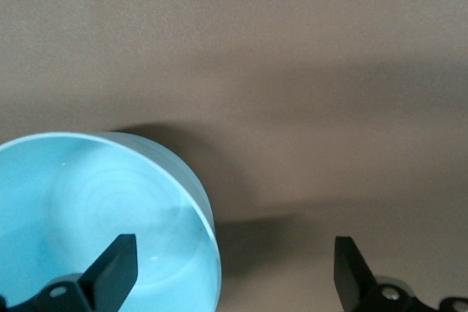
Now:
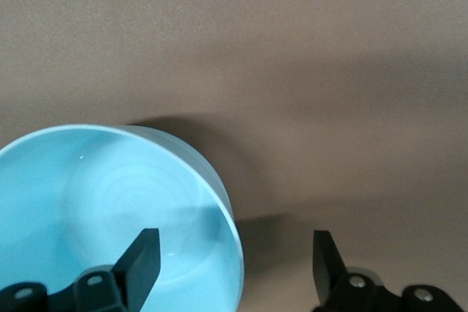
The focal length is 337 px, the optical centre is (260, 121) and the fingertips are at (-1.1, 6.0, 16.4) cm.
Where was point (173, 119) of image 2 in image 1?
[157, 126]
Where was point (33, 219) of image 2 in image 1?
[14, 220]
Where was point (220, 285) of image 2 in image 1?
[203, 288]
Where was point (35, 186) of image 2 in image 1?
[17, 189]
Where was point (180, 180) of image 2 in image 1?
[162, 186]
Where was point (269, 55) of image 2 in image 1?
[252, 65]
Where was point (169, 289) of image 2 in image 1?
[149, 294]
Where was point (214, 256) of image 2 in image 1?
[197, 260]
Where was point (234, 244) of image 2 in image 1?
[213, 248]
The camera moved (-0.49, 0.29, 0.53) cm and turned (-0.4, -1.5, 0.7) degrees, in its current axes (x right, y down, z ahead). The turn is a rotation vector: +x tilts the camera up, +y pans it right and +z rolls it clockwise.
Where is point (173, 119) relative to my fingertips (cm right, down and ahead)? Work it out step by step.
Same point in image 1: (157, 126)
Lens distortion: small
Without the rotation = (157, 126) rotated by (0.4, 1.5, -0.7) degrees = (167, 125)
Parallax in x = 167 − 173 = -6 px, too small to triangulate
Depth ≈ 16.8 cm
Right of the camera = (x − centre x) × depth / focal length = (173 − 260) × 16.8 / 337 = -4.3 cm
Down from the camera = (y − centre y) × depth / focal length = (119 − 121) × 16.8 / 337 = -0.1 cm
Offset = (right, down, depth) − fingertips = (-4.3, -0.1, 16.8) − (-1.1, 6.0, 16.4) = (-3.2, -6.1, 0.4) cm
If I closed now, would that point be between the fingertips? no
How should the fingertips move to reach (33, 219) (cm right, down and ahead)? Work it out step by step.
Same point in image 1: (14, 220)
Lens distortion: small
Without the rotation = (14, 220) rotated by (0.4, 1.5, -0.7) degrees = (29, 219)
Parallax in x = 29 − 33 = -4 px, too small to triangulate
Depth ≈ 16.2 cm
Right of the camera ≈ -11.1 cm
Down from the camera ≈ 4.8 cm
Offset = (right, down, depth) − fingertips = (-11.1, 4.8, 16.2) − (-1.1, 6.0, 16.4) = (-10.0, -1.2, -0.2) cm
If I closed now, would that point be between the fingertips? no
